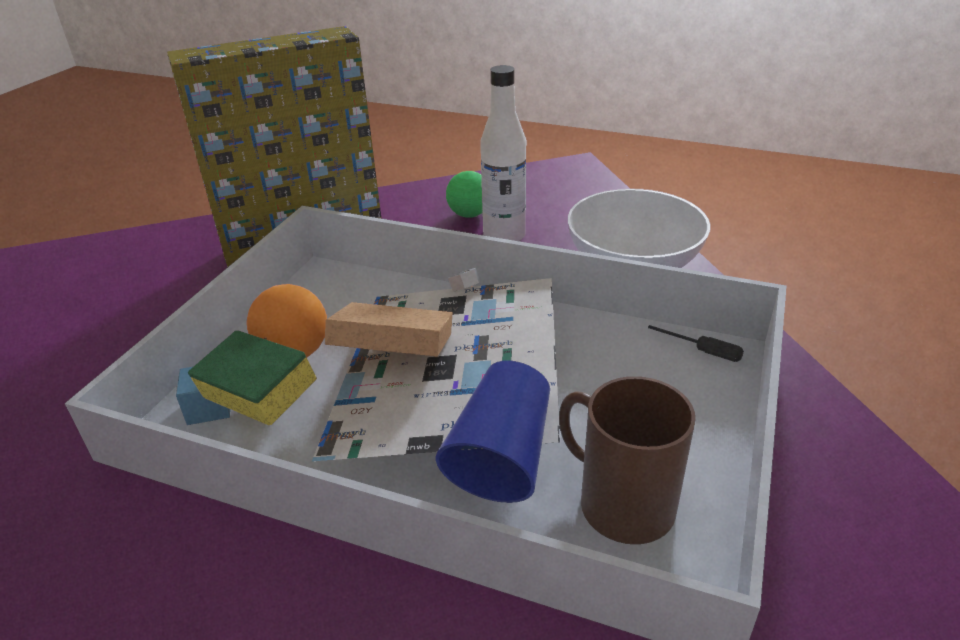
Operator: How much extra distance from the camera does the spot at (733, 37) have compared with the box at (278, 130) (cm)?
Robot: 189.6 cm
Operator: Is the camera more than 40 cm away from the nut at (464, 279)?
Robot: yep
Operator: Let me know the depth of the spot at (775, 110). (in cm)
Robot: 288.3 cm
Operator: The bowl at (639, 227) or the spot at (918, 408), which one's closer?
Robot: the bowl at (639, 227)
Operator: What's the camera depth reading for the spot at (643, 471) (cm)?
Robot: 55.3 cm
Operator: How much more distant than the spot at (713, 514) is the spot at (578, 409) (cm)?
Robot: 10.9 cm
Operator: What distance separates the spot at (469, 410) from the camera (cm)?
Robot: 57.3 cm
